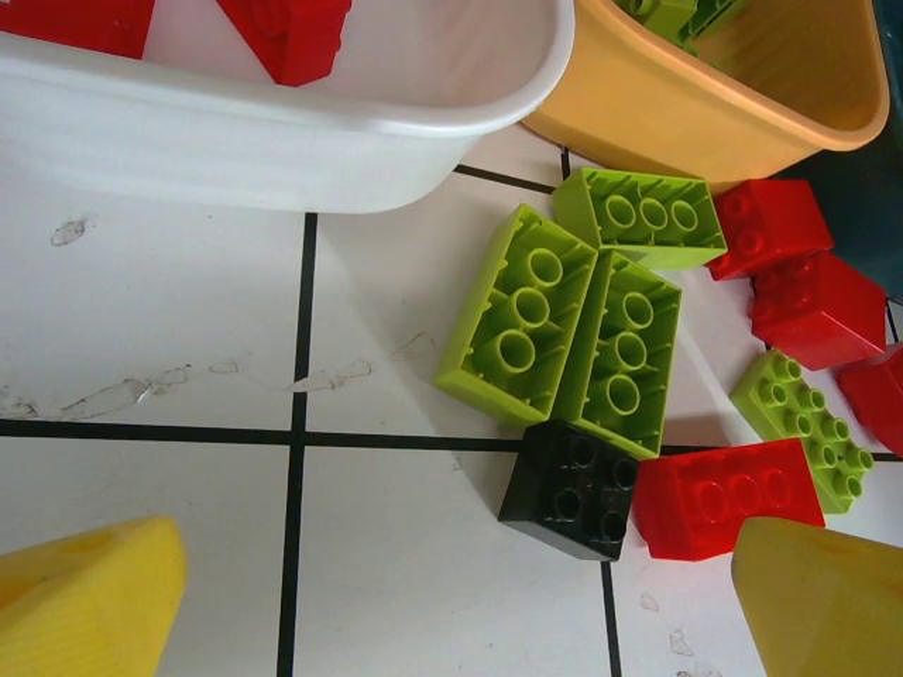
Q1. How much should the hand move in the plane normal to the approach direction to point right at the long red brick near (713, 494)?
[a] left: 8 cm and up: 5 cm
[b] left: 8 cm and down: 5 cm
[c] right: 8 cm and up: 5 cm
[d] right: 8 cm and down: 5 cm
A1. d

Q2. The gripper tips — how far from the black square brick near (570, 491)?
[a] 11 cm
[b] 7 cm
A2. b

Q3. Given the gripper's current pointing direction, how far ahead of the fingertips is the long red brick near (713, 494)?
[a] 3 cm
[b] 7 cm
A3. b

